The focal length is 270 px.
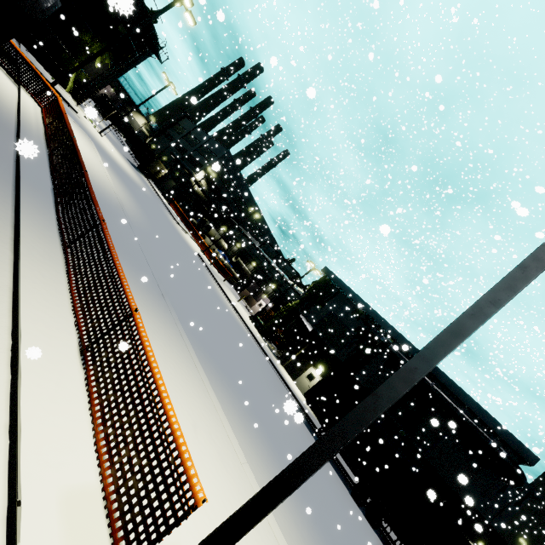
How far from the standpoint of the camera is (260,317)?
109ft

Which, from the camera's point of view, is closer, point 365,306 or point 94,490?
point 94,490

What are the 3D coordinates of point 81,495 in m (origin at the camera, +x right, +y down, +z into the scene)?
(-2.09, 2.43, 2.97)

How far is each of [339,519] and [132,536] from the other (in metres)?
11.2

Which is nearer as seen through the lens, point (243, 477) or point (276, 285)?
point (243, 477)

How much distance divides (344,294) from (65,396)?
28001 millimetres

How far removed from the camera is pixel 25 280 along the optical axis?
4.48 metres

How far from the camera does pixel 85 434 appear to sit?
3.50 m

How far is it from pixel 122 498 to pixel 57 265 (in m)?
4.49

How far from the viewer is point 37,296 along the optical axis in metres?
4.45

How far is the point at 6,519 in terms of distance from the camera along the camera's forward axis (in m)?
2.45

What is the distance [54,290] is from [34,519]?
3.59 metres

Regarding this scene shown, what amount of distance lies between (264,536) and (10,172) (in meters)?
10.2

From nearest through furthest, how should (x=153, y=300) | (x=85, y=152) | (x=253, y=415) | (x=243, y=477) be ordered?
(x=243, y=477)
(x=153, y=300)
(x=253, y=415)
(x=85, y=152)

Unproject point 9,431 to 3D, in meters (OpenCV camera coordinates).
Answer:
(-2.82, 1.71, 2.93)

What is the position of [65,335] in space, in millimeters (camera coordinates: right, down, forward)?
(-3357, 1017, 4430)

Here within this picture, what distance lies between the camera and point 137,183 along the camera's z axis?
3080 centimetres

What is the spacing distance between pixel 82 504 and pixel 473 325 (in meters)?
4.44

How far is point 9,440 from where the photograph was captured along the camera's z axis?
2869 mm

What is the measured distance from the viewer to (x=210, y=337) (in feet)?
42.6

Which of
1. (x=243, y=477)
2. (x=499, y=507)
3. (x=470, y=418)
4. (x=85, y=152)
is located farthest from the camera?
(x=499, y=507)

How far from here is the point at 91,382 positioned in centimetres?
407
